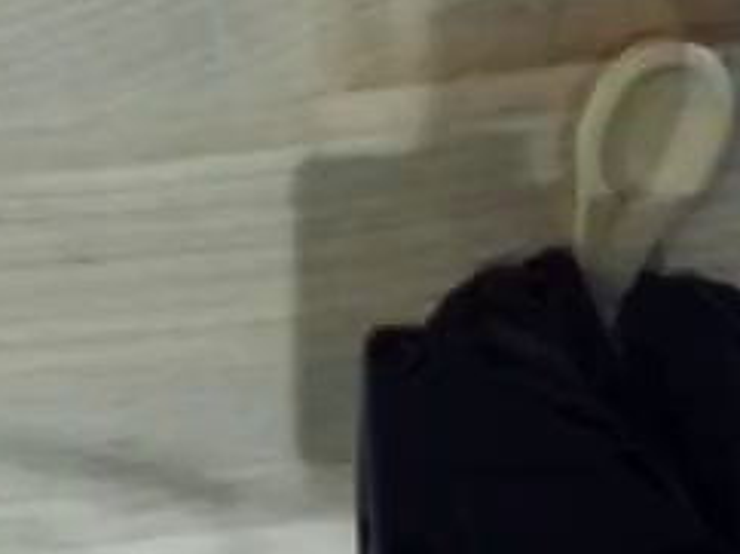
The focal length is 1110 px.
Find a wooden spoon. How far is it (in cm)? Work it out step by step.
Pixel: (643, 163)
Endpoints: (570, 134), (693, 201)
Size in pixels = sqrt((693 - 570)^2 + (201 - 134)^2) = 140 px
Physical size: about 2.4 cm
Depth = focal length * physical size / size in pixels = 1110 * 2.4 / 140 = 19.0 cm
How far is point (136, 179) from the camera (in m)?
0.198
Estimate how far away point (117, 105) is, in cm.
19.3
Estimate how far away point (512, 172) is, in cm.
20.0
